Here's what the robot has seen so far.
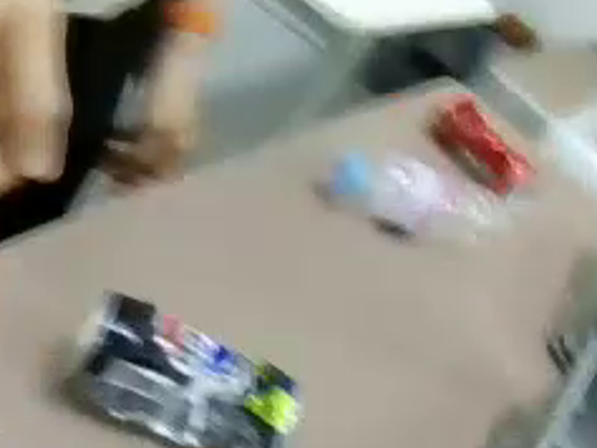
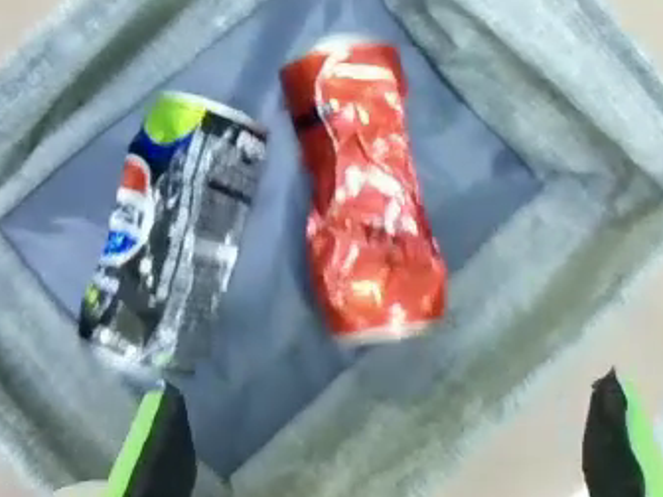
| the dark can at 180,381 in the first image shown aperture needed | 6 cm |
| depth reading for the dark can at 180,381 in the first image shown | 44 cm |
